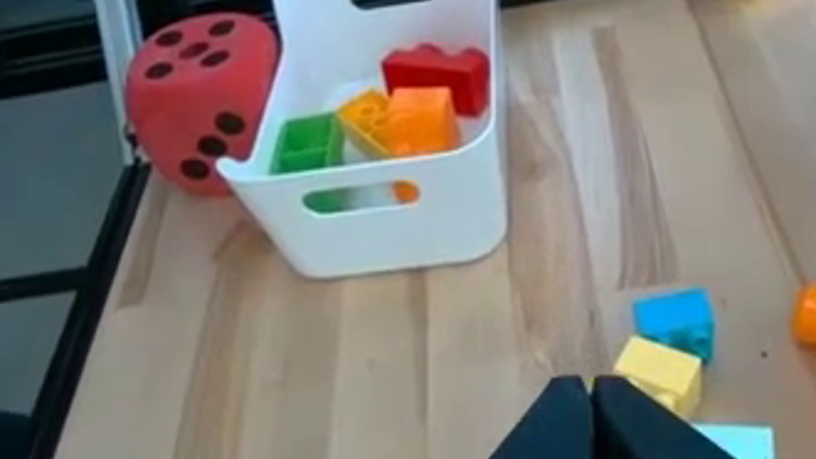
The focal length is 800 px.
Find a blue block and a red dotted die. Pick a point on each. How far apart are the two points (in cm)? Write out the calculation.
Blue block: at (674, 322), depth: about 34.7 cm
Red dotted die: at (198, 80), depth: about 44.0 cm
Offset in the image plane: about 27.5 cm
Depth offset = 44.0 - 34.7 = 9.3 cm
Distance = sqrt(offset in the image plane^2 + depth offset^2) = sqrt(27.5^2 + 9.3^2) = 29.0 cm
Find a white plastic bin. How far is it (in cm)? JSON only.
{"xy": [378, 238], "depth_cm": 41.2}
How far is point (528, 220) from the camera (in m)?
0.444
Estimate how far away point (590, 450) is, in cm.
8.3
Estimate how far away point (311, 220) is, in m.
0.402
